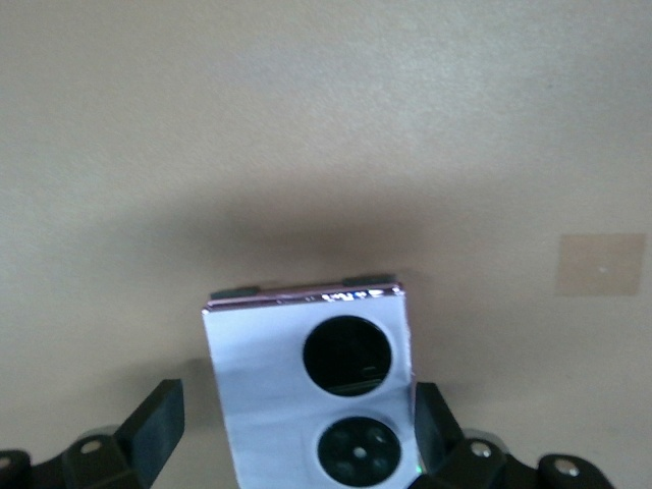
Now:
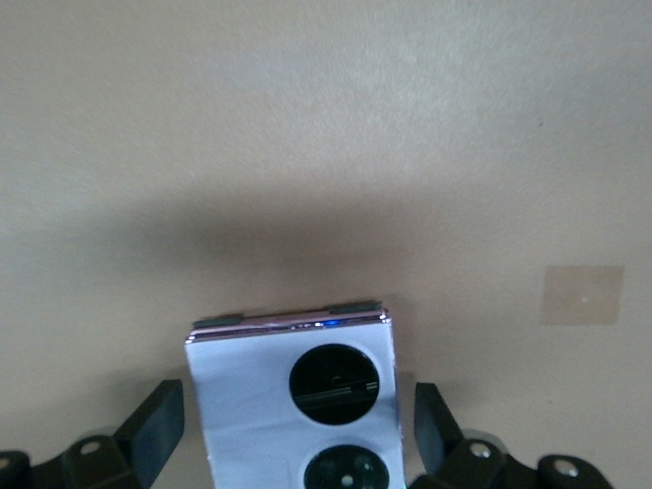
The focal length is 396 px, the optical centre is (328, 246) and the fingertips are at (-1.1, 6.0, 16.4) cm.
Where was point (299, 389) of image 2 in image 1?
[313, 360]
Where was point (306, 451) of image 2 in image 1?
[319, 422]
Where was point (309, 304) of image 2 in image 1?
[323, 278]
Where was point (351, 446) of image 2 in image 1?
[364, 418]
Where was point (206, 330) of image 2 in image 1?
[222, 301]
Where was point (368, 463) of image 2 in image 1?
[380, 435]
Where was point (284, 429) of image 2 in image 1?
[298, 400]
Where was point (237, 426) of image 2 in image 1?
[253, 395]
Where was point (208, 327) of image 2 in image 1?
[224, 298]
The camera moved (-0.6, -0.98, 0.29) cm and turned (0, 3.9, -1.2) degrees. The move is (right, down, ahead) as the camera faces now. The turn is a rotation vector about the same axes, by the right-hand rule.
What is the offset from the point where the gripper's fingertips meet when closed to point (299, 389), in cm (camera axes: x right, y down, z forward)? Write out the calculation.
Match in image 1: (313, 360)
Lens distortion: small
Corrected for the turn = (313, 360) rotated by (0, -3.9, 1.2) degrees = (283, 360)
Shift in y = 360 − 389 = -29 px
Pixels from centre = 360 − 246 = 114 px
Depth = (focal length × move down − pixels from centre × move ahead) / shift = (396 × (-0.98) − 114 × 0.29) / (-29) = (-388.08 − 33.06) / (-29) = -421.14 / (-29) = 14.5 cm
Right of the camera = (x − centre x) × depth / focal length = (299 − 328) × 14.5 / 396 = -1.1 cm
Down from the camera = (y − centre y) × depth / focal length = (389 − 246) × 14.5 / 396 = 5.2 cm
Offset = (right, down, depth) − fingertips = (-1.1, 5.2, 14.5) − (-1.1, 6.0, 16.4) = (0.0, -0.8, -1.9) cm
Would the fingertips close on that exact spot? yes
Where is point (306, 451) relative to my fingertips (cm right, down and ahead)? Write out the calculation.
Match in image 1: (319, 422)
Lens distortion: small
Corrected for the turn = (319, 422) rotated by (0, -3.9, 1.2) degrees = (288, 422)
Shift in y = 422 − 451 = -29 px
Pixels from centre = 422 − 246 = 176 px
Depth = (focal length × move down − pixels from centre × move ahead) / shift = (396 × (-0.98) − 176 × 0.29) / (-29) = (-388.08 − 51.04) / (-29) = -439.12 / (-29) = 15.1 cm
Right of the camera = (x − centre x) × depth / focal length = (306 − 328) × 15.1 / 396 = -0.8 cm
Down from the camera = (y − centre y) × depth / focal length = (451 − 246) × 15.1 / 396 = 7.8 cm
Offset = (right, down, depth) − fingertips = (-0.8, 7.8, 15.1) − (-1.1, 6.0, 16.4) = (0.3, 1.8, -1.3) cm
Would the fingertips close on that exact spot? maybe
